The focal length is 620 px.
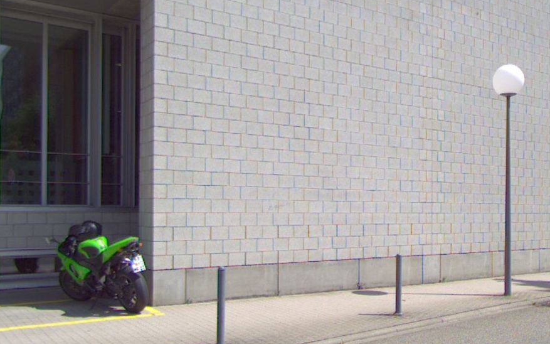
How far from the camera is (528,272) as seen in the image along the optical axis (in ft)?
41.9

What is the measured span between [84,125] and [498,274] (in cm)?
867

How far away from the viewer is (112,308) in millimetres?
8721

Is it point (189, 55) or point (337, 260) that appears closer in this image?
point (189, 55)

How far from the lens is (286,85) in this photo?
1046 cm

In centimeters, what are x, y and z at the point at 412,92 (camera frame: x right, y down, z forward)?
(270, -150, 1195)

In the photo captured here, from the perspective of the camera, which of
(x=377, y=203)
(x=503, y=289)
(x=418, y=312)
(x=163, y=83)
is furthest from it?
(x=377, y=203)

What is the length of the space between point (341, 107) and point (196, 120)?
278cm

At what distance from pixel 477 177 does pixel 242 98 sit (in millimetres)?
5733

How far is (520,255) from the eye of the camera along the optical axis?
44.3 ft

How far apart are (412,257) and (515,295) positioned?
2.26 meters

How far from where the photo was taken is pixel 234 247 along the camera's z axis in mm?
9846

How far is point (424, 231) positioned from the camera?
11951 millimetres

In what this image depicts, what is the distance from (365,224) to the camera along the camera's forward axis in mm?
11222

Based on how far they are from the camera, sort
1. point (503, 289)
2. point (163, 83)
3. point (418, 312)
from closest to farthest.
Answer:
point (418, 312), point (163, 83), point (503, 289)

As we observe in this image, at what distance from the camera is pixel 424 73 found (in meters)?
12.1

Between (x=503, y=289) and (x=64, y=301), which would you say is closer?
(x=64, y=301)

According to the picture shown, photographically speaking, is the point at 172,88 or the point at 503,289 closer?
the point at 172,88

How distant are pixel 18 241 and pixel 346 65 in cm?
624

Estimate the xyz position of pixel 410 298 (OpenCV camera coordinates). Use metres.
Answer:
(2.17, 1.94, 9.60)

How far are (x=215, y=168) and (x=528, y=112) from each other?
8001mm

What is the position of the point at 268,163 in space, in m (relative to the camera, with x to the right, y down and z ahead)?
(-0.09, -0.13, 10.21)

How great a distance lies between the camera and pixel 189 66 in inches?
377
